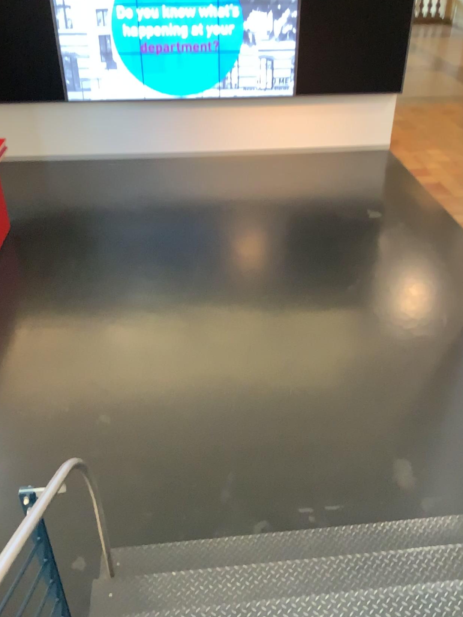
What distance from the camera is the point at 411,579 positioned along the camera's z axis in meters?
2.85

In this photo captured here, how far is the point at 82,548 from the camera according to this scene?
3376mm

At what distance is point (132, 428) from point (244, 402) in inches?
33.1

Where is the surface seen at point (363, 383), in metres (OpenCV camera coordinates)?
(1.02, 0.57, 4.62)

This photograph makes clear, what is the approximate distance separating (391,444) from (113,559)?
1976 mm

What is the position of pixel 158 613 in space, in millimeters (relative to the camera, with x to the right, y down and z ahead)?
(-323, 1342, 2667)

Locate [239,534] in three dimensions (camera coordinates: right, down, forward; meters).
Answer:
(0.05, 1.28, 3.42)

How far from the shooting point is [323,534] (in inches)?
133

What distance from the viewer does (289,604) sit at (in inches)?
106

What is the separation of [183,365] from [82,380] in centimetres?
79

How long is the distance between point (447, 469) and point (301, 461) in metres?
0.94

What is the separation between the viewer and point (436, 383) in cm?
462

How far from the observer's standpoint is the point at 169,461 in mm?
3988

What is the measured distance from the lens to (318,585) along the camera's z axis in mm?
2856

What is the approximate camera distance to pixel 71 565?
324 cm

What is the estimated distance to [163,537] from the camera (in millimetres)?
3411

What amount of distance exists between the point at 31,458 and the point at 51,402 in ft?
1.79
